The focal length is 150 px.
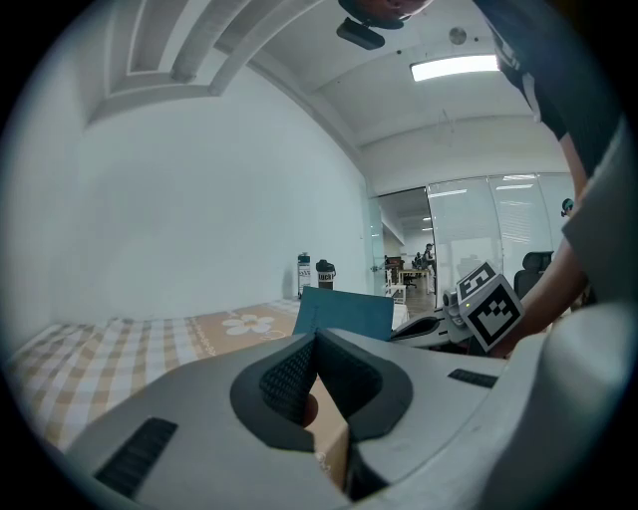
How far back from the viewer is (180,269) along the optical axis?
435mm

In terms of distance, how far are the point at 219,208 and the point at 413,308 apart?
3954 mm

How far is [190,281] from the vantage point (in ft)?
1.51

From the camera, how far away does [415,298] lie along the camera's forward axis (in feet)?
12.47

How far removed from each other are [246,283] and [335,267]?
0.84 m

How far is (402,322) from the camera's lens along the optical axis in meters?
0.45

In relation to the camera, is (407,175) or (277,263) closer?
(277,263)

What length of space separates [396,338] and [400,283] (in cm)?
468.1

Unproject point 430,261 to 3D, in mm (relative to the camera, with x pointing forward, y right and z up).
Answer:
(3611, 3038, -201)

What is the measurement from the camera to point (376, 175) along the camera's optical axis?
9.217 ft

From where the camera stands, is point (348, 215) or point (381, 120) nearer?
point (348, 215)

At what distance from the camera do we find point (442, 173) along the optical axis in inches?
84.07

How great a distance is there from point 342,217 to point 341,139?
67.23 inches

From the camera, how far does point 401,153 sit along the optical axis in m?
2.48

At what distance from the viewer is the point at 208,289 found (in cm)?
51.2

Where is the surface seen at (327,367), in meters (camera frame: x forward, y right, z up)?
(0.084, 0.005, -0.074)

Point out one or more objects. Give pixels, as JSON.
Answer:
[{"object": "cover", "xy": [344, 314]}]

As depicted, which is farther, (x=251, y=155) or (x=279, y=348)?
(x=251, y=155)
